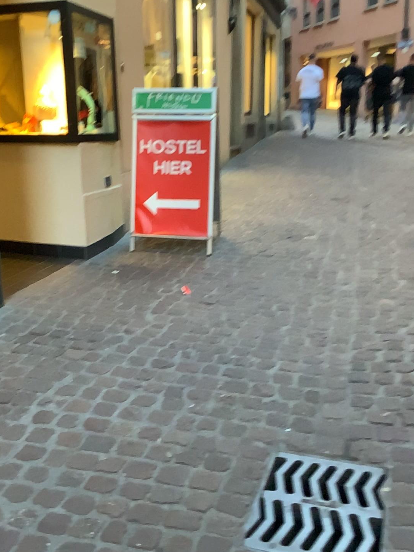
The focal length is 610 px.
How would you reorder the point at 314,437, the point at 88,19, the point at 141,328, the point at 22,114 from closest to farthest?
1. the point at 314,437
2. the point at 141,328
3. the point at 88,19
4. the point at 22,114

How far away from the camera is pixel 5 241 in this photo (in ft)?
14.5

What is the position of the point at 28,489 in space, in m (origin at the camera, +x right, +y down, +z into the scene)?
(-0.54, 0.65, 1.86)

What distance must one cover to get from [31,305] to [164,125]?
1.80 meters

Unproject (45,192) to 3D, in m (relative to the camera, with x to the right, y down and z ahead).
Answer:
(-1.15, -0.60, 4.33)

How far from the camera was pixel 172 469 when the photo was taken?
77.7 inches

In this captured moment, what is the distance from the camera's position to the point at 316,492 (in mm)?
1890

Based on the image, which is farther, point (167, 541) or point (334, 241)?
point (334, 241)

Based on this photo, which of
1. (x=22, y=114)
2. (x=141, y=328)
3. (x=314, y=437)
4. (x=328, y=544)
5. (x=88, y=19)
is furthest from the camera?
(x=22, y=114)

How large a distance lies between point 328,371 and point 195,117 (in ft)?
8.05

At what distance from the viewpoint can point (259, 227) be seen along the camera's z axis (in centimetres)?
496

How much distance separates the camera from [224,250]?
4.39m

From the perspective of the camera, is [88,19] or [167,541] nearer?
[167,541]

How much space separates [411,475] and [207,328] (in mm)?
1339

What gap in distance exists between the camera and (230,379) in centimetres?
256

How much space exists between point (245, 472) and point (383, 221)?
3.45 m

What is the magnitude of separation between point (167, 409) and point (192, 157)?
2503 millimetres

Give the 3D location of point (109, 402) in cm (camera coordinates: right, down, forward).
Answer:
(-38, 49, 237)

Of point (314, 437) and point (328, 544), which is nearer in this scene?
point (328, 544)

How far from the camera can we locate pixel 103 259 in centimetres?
425

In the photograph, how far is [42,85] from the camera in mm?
4282

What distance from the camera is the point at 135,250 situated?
4.42 meters

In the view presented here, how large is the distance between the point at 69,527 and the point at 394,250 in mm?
3153
